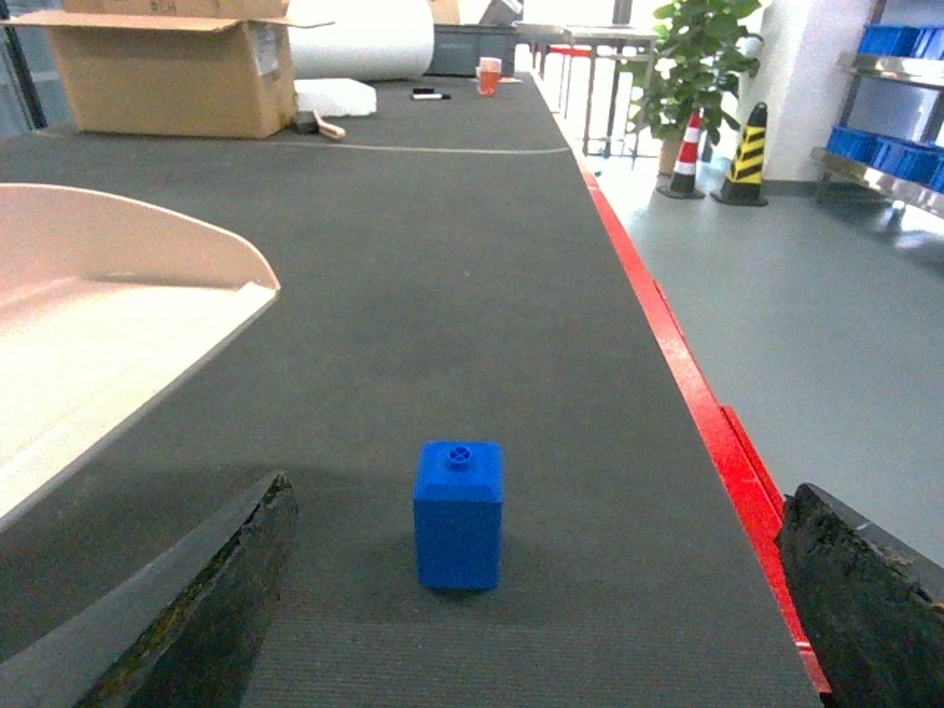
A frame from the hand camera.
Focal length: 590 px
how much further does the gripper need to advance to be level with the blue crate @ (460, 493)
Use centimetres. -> Around 15.0 centimetres.
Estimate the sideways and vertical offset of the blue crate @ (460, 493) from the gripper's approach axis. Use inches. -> Left by 0.9 inches, down by 5.4 inches.
